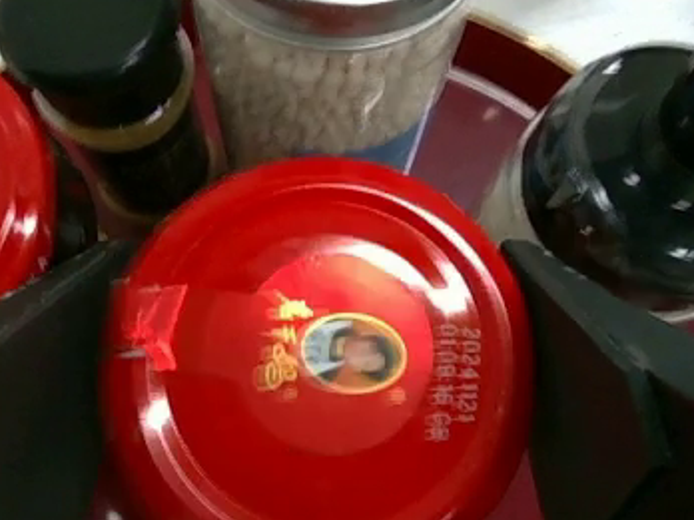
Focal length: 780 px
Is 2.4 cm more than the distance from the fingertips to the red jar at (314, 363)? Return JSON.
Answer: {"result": false}
